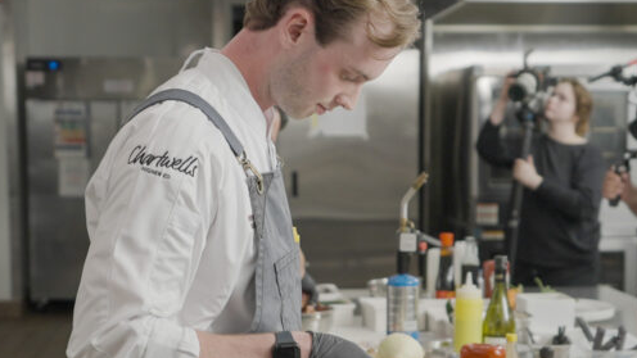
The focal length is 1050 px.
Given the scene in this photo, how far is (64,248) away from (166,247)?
24.7 feet

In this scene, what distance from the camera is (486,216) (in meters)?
5.92

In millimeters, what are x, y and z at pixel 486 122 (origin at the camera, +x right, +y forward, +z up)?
(865, 5438, 290)

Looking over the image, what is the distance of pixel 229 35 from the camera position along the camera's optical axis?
890 cm

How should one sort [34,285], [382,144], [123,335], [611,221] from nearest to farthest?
[123,335], [611,221], [382,144], [34,285]

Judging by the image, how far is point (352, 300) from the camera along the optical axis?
11.9 feet

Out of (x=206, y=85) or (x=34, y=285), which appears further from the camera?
(x=34, y=285)

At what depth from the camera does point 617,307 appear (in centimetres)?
364

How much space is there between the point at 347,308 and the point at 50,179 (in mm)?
5793

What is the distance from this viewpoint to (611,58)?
6800 mm

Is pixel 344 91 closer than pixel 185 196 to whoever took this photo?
No

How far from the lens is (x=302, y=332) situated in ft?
4.98

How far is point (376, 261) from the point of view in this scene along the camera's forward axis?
745 centimetres

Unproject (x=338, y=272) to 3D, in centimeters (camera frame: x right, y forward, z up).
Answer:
(14, 744, -67)

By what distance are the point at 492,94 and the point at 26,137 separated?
4307mm

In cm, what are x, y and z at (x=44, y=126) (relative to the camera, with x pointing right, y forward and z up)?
(-223, 863, 42)

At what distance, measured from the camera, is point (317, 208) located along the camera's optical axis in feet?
24.2

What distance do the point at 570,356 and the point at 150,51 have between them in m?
7.28

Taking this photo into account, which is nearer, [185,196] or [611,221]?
[185,196]

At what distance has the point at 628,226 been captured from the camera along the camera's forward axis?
611 centimetres

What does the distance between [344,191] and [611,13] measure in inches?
84.7

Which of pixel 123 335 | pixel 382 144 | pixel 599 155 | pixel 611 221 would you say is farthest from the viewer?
pixel 382 144

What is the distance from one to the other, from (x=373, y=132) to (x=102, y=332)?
5927mm
